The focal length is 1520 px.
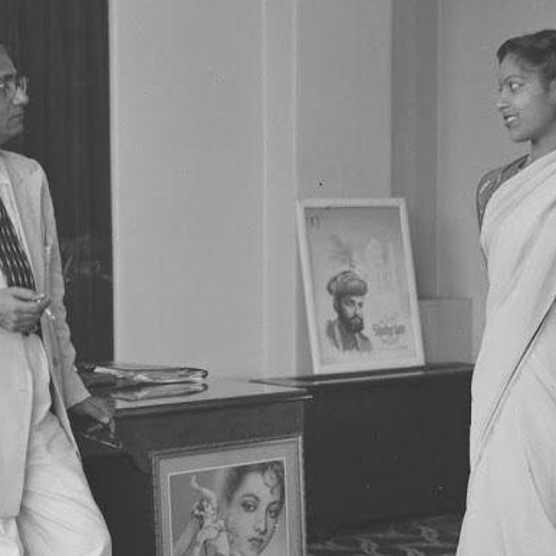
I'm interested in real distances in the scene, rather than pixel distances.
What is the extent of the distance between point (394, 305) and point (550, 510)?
3.48 m

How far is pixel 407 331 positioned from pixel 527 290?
3435mm

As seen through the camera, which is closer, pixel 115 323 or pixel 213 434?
pixel 213 434

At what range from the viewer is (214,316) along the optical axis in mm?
6257

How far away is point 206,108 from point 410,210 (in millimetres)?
1251

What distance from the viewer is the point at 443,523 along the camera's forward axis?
6381mm

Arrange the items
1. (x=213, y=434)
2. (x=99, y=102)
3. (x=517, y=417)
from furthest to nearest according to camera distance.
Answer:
(x=99, y=102) > (x=213, y=434) > (x=517, y=417)

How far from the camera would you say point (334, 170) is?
647 centimetres

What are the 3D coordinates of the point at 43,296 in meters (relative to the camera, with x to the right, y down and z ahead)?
(-0.52, 0.04, 3.37)

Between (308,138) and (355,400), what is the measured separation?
1112 millimetres

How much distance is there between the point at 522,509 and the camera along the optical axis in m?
3.11

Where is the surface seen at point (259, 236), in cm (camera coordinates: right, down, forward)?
(-8, -17, 638)

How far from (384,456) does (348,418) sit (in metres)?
0.25

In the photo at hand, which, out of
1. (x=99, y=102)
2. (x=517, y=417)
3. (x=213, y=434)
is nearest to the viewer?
(x=517, y=417)

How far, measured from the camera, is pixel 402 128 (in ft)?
22.8

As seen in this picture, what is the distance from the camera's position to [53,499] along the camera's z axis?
351cm

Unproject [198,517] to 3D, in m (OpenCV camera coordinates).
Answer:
(-0.21, 0.65, 4.07)

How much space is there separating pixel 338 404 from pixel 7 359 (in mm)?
2883

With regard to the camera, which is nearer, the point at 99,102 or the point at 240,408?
the point at 240,408

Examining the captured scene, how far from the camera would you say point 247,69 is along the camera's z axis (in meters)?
6.31

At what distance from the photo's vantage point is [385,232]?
659 centimetres

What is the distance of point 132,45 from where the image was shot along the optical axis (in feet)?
19.5

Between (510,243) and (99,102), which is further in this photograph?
(99,102)
